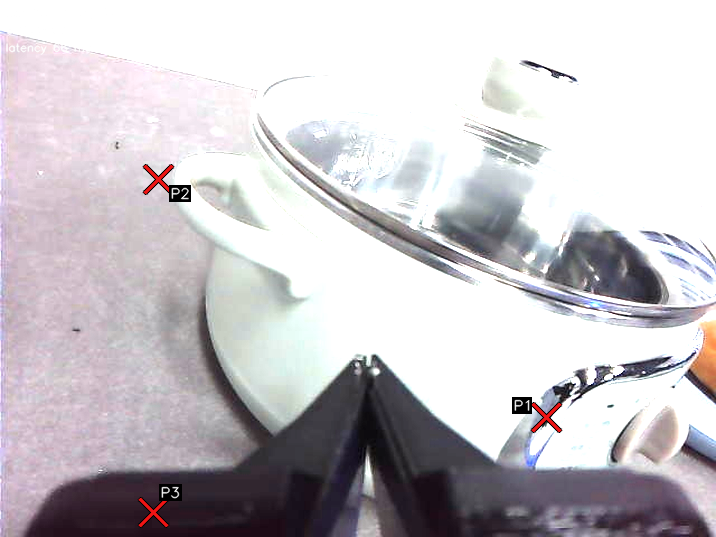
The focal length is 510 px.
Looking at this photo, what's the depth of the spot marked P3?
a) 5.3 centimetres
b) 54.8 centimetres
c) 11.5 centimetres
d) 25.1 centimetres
a

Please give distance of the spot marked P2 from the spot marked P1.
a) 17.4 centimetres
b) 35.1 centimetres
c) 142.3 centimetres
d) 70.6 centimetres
b

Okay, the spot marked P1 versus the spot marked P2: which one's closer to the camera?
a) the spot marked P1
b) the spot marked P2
a

